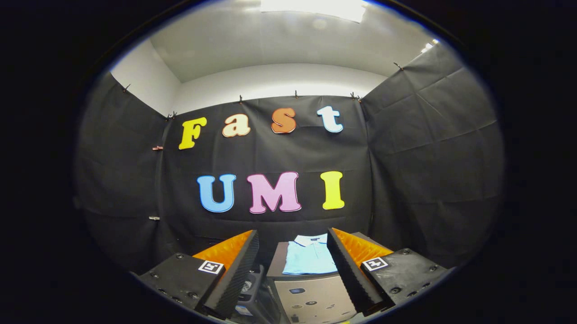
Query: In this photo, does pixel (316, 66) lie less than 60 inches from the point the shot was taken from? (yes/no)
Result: no
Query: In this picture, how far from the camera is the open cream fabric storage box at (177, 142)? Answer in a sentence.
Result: I can't answer that: there isn't an open cream fabric storage box in the photo.
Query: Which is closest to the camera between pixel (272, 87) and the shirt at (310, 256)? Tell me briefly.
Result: That's the shirt at (310, 256).
